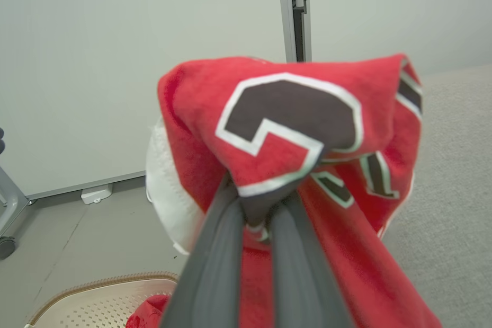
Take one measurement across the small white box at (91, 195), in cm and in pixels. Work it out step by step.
Real size ~ 10.0 cm
Opposite edges: (81, 198), (111, 191)
Apparent size = sqrt((111 - 81)**2 + (198 - 191)**2) = 31 px
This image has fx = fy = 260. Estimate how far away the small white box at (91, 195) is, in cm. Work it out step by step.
Distance = focal length * real size / apparent size = 260 * 10.0 / 31 = 83.9 cm
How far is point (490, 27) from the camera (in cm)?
74.1
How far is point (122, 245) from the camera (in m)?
0.705
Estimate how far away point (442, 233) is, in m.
0.223
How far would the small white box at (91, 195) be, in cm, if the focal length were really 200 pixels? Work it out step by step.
Distance = focal length * real size / apparent size = 200 * 10.0 / 31 = 64.5 cm
